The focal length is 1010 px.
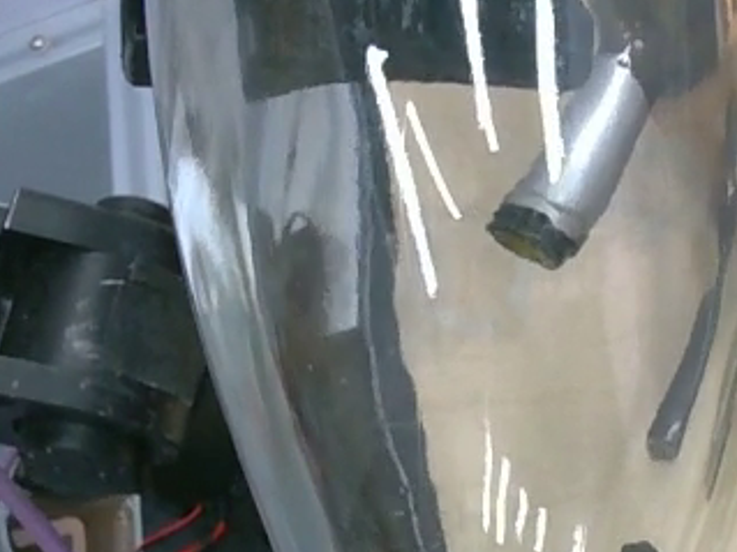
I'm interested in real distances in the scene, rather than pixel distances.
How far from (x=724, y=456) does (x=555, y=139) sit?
46mm

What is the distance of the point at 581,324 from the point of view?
115 mm

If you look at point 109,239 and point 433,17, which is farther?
point 109,239

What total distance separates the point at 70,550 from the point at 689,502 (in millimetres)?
341

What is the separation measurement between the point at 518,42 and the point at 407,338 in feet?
0.119

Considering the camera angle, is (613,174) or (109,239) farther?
(109,239)

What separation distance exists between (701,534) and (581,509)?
21mm

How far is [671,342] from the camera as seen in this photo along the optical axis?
4.62 inches

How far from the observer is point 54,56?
60.3 centimetres

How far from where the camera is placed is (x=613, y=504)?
11.4 cm

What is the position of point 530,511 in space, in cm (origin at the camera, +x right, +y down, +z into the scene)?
(1.8, 2.7, 11.1)

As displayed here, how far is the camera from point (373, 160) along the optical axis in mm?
120

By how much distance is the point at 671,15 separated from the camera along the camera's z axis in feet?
0.376

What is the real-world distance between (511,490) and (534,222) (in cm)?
3.1

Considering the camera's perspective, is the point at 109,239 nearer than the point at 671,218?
No

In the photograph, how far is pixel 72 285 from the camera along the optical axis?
0.325 metres

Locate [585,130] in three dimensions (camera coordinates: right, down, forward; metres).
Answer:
(0.025, -0.017, 0.114)

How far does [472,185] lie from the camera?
0.380 ft

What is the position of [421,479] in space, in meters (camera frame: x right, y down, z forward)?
(0.006, 0.023, 0.113)

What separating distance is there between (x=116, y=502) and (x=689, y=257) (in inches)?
14.04

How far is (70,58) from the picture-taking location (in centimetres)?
59.6
